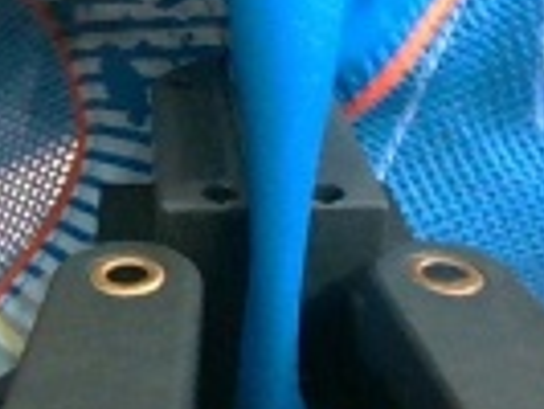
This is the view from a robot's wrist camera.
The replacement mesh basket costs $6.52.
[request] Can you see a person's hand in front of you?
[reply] No, there's no hand in view.
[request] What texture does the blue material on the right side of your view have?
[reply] It has a woven, mesh-like texture.
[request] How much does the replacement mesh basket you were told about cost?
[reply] The replacement mesh basket costs $6.52.
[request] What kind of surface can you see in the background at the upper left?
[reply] A blue and white patterned surface.
[request] Are the camera and the spot @ column 267, row 26 separated by more than 17 cm? Reply YES or NO.
[reply] NO
